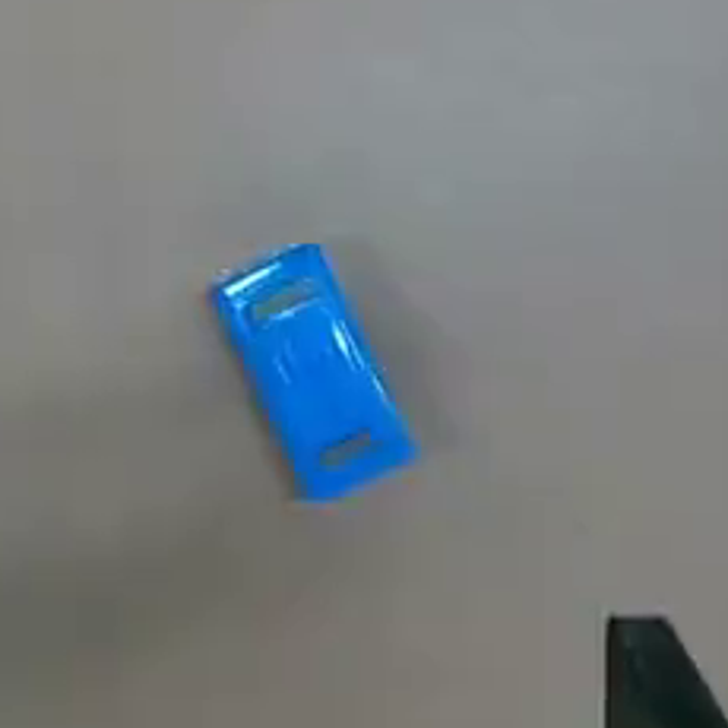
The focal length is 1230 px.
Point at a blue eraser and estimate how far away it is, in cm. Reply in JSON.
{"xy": [289, 318], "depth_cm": 54.1}
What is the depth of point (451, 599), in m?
0.572
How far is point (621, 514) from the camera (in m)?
0.572
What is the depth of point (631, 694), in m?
0.124
